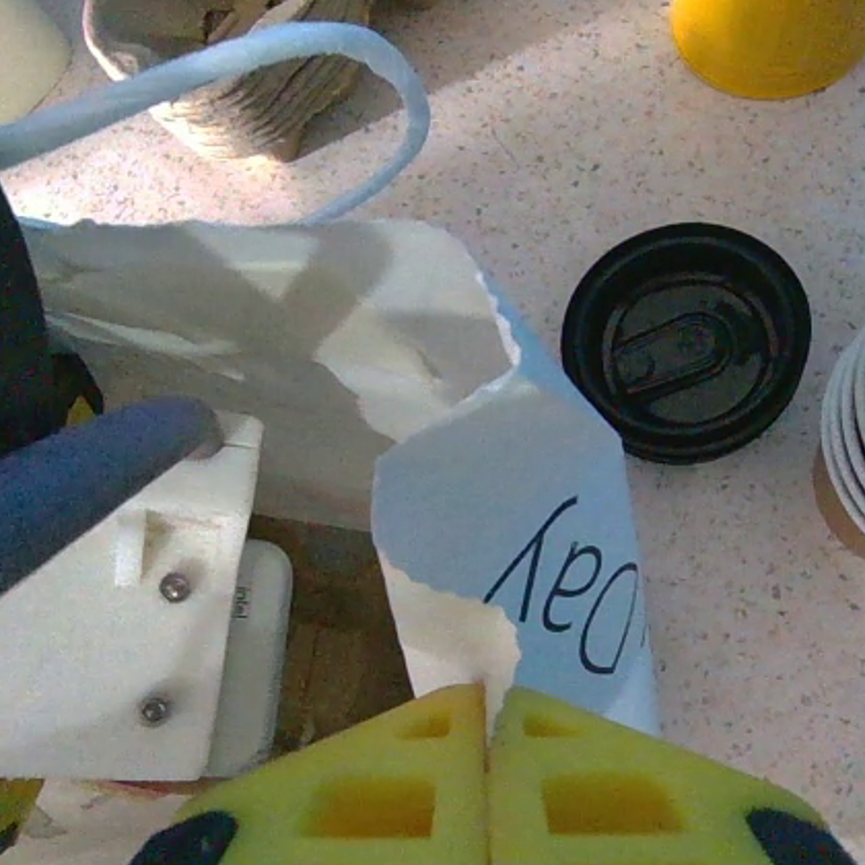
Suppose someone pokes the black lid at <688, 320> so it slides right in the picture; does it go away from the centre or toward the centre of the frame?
away from the centre

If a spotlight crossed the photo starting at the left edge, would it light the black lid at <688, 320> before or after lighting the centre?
after

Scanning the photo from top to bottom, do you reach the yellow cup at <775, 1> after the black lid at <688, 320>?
no

